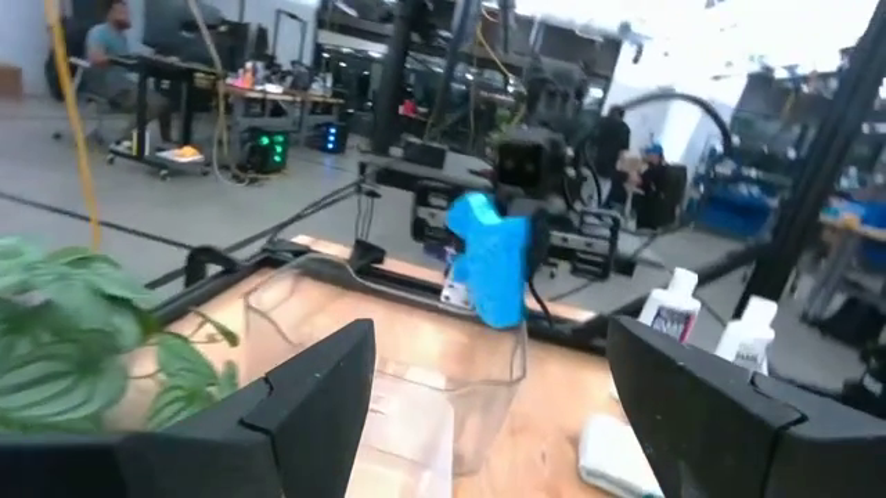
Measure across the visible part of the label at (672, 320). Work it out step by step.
Real size ≈ 4.8 cm
Opposite edges: (656, 313), (690, 329)
Size in the image = √((690 - 656)² + (329 - 313)²) = 38 px
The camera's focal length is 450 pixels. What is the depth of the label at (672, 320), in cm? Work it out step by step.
Distance = focal length · real size / size in the image = 450 · 4.8 / 38 = 56.8 cm
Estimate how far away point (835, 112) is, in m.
0.549
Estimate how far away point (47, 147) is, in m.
3.871
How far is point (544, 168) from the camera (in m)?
0.381
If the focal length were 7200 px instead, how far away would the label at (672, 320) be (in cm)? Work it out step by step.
Distance = focal length · real size / size in the image = 7200 · 4.8 / 38 = 909.5 cm
